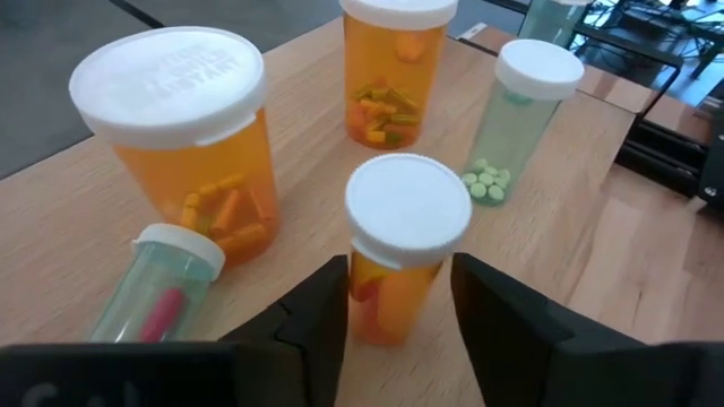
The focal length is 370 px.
Input: Under the convention that brightness falls off with distance from the lens in a depth image, which object shows up more dimly, the large orange bottle located at column 182, row 136 or the tall orange bottle located at column 396, row 68?
Output: The tall orange bottle
Input: First claim: the large orange bottle located at column 182, row 136 is not nearer the camera than the pale green bottle located at column 515, row 118. Second claim: the pale green bottle located at column 515, row 118 is not nearer the camera than the large orange bottle located at column 182, row 136. Which is mistaken, the first claim or the second claim?
Output: The first claim
Input: With focus locked on the small orange bottle located at column 402, row 262, does the tall orange bottle located at column 396, row 68 sit behind the focus or in front of the focus?
Output: Behind the focus
Input: Were the photo printed and hung upside down on a wall, which of the small orange bottle located at column 402, row 262 or the large orange bottle located at column 182, row 136 would be seen nearer the floor?
Output: The large orange bottle
Input: To shrink the gap between the pale green bottle located at column 515, row 118 and the small orange bottle located at column 402, row 262, which way in the picture should the pale green bottle located at column 515, row 118 be slid, right or left?
Output: Left
